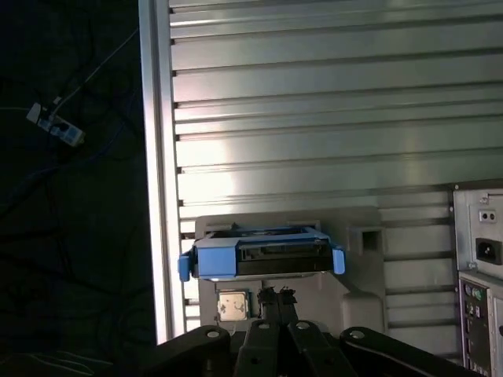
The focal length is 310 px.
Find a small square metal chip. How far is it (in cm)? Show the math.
Location: (230, 304)
Edges: (218, 306), (249, 305)
Span in the image = sqrt((249 - 218)^2 + (306 - 305)^2) = 31 px
Actual span ≈ 3.5 cm
Distance = focal length * actual span / span in the image = 310 * 3.5 / 31 = 35.0 cm
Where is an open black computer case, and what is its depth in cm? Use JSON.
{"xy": [479, 268], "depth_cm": 33.5}
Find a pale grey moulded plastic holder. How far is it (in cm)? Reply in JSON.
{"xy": [357, 276], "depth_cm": 36.1}
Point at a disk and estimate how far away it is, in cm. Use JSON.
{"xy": [263, 258], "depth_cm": 21.6}
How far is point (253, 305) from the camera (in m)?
0.35
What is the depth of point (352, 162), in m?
0.37
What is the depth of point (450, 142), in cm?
36.5
